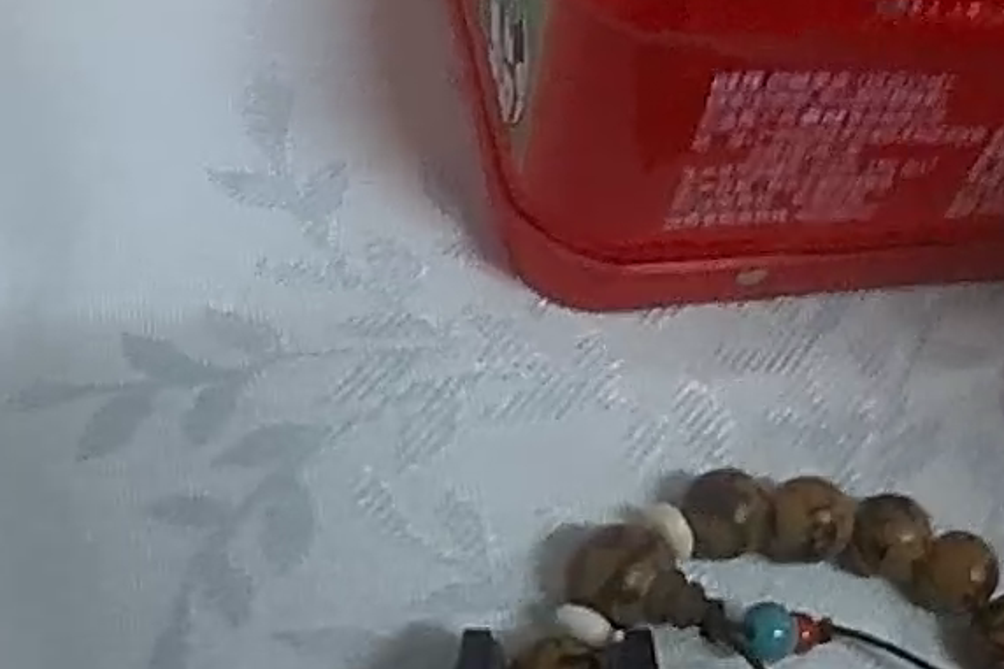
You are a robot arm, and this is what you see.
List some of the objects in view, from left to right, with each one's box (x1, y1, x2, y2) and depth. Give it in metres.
- brown oval bead: [565, 523, 674, 625], 0.130 m
- brown oval bead: [679, 469, 772, 560], 0.138 m
- brown oval bead: [769, 476, 857, 562], 0.138 m
- brown oval bead: [844, 493, 934, 588], 0.137 m
- brown oval bead: [913, 530, 1000, 613], 0.136 m

